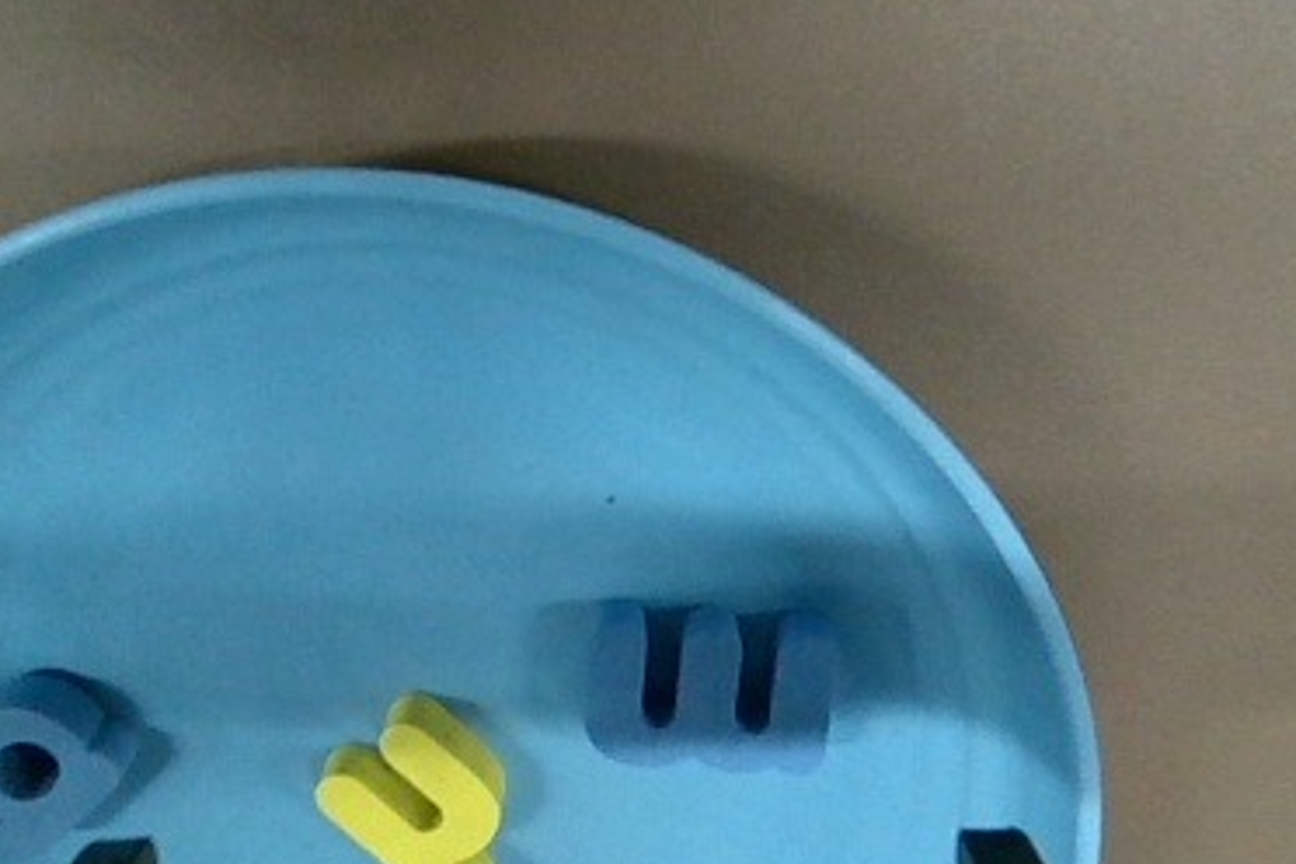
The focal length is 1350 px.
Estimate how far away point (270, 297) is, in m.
0.180
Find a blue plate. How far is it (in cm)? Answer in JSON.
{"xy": [276, 451], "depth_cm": 19.2}
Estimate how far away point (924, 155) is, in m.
0.176
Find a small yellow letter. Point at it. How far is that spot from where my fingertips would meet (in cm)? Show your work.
Where the fingertips would meet: at (563, 851), depth ≈ 16.4 cm
Small yellow letter: at (416, 799), depth ≈ 20.8 cm
Ahead = object depth − fingertip depth = 20.8 − 16.4 = 4.4 cm
Right of the fingertips ≈ -2.6 cm
Down from the fingertips ≈ 0.8 cm
Distance = √(ahead² + right² + down²) = √(4.4² + (-2.6)² + 0.8²) = 5.2 cm
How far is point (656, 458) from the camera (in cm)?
18.9
